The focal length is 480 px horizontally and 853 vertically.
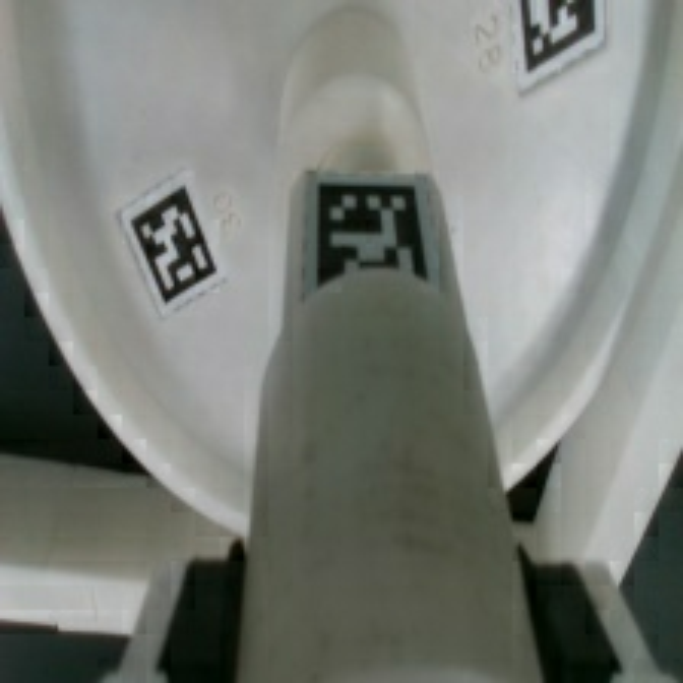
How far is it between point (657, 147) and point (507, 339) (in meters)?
0.058

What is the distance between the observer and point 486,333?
0.588ft

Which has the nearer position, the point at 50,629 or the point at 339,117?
the point at 339,117

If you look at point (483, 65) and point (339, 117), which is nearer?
point (339, 117)

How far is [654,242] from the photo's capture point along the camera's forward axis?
15.1 centimetres

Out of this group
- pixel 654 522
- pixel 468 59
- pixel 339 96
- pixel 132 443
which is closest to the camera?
pixel 339 96

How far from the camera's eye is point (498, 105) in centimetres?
14.8

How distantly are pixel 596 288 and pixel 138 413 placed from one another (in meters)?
0.163

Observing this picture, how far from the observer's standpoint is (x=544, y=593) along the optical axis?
81 millimetres

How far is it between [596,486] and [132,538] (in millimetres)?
177

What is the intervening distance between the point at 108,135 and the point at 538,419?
0.156m

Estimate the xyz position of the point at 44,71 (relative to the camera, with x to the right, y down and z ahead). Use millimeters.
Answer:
(-86, -42, 137)

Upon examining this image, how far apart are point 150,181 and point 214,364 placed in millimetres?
44

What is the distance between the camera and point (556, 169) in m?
0.156

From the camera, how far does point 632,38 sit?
141mm

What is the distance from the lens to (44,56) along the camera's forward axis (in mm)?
135

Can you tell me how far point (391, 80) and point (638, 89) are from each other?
0.080 meters

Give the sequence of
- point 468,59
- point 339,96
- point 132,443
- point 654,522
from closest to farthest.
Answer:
1. point 339,96
2. point 468,59
3. point 132,443
4. point 654,522

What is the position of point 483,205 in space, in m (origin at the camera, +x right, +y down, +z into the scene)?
(0.045, -0.024, 0.160)

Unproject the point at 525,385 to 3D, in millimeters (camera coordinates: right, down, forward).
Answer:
(69, 11, 185)

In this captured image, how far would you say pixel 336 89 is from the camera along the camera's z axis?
11.8cm

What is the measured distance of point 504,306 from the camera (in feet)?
0.573

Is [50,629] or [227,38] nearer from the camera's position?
[227,38]
